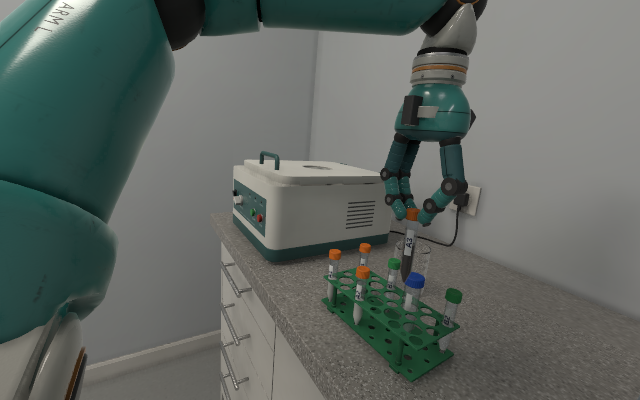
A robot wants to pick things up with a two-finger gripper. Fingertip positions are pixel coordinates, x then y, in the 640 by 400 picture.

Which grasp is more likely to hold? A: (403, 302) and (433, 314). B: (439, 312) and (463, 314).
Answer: B

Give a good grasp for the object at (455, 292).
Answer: [[434, 306], [466, 317]]

